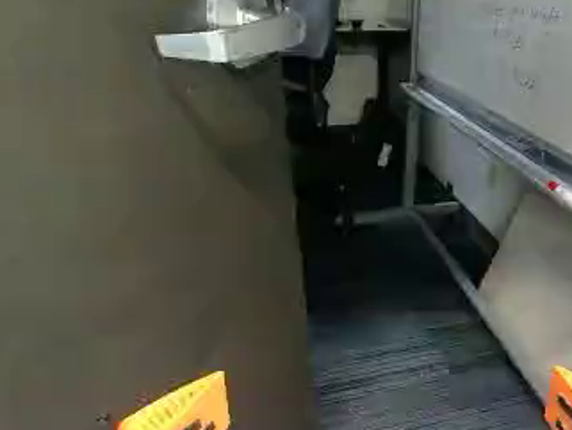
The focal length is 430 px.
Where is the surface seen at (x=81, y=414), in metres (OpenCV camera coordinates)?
(-0.175, 0.174, 0.388)

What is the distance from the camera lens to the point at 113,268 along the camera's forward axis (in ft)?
1.305

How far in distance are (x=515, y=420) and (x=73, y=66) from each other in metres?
1.253

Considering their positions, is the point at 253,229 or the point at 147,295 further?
the point at 253,229

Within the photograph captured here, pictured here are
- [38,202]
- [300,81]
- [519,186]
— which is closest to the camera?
[38,202]

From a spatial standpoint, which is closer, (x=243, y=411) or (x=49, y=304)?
(x=49, y=304)

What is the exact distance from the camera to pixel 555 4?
878 millimetres

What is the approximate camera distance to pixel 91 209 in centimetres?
37.6

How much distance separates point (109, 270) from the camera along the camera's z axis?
1.295ft

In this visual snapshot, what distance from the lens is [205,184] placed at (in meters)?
0.478

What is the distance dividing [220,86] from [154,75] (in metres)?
0.080

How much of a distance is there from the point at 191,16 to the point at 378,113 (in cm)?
257.5

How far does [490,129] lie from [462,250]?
767 millimetres

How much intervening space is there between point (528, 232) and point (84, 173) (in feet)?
4.230

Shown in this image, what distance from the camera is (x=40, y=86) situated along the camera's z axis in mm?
335

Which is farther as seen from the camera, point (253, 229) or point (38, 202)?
point (253, 229)

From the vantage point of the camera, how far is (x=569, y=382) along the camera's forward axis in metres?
0.137

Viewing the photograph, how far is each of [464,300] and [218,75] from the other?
1383 millimetres

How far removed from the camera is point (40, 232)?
13.59 inches

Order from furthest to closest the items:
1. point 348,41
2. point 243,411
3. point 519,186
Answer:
1. point 348,41
2. point 519,186
3. point 243,411

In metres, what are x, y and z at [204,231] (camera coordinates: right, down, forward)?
(-0.084, 0.020, 0.485)

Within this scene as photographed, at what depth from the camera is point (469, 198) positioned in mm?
1921

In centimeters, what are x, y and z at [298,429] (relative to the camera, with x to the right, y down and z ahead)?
(1.9, 40.6, 77.0)
